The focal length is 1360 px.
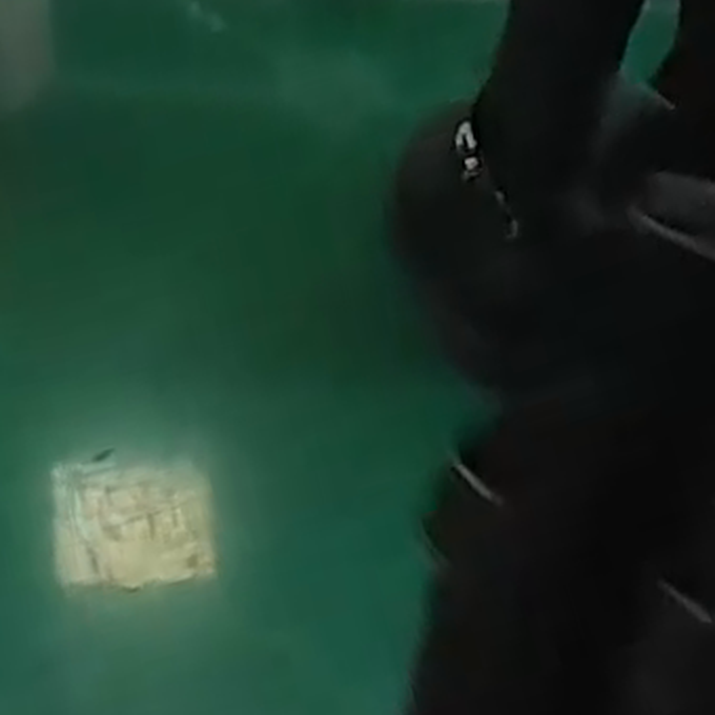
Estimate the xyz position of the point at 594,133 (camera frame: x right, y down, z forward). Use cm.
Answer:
(11.4, -10.9, 67.8)

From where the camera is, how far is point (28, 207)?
3.130ft

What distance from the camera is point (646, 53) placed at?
0.825 metres

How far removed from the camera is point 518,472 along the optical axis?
0.190 metres

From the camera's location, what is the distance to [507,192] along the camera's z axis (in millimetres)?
728

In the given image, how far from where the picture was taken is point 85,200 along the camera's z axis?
38.49 inches

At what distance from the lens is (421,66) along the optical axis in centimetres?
128.9

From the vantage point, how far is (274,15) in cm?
129.5

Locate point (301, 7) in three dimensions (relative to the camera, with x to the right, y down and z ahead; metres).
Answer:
(-0.053, -0.330, 1.285)

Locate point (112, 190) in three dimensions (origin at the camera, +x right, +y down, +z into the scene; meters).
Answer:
(-0.180, -0.123, 0.990)

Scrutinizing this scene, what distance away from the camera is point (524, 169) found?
716 millimetres

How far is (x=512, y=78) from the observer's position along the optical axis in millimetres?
717

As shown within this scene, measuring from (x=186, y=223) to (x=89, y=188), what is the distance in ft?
0.289
